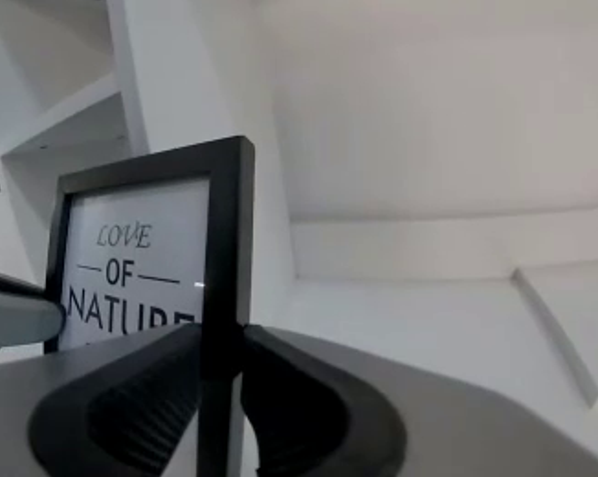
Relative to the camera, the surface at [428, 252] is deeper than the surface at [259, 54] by 6 centimetres.
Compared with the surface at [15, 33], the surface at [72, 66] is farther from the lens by 10 centimetres.
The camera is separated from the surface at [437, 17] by 26 centimetres.
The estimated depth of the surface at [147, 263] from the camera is 12 centimetres.
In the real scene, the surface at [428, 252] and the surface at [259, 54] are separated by 32 centimetres, point to point.
